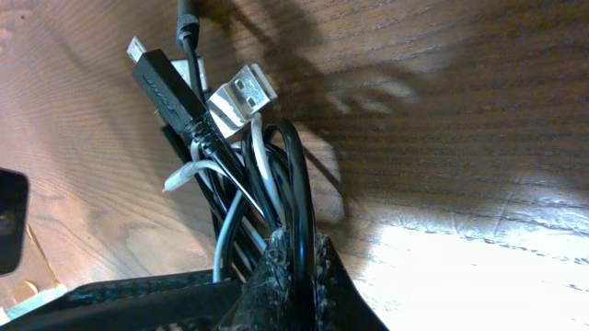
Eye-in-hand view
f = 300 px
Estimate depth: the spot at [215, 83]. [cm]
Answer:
about 13.3 centimetres
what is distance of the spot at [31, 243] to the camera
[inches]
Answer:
about 28.2 inches
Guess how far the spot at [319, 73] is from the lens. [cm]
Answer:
about 10.0 centimetres
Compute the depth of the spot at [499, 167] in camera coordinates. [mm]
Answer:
about 77 millimetres
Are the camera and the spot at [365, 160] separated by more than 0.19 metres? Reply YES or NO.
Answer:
NO
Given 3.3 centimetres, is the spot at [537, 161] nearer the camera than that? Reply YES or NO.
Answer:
NO
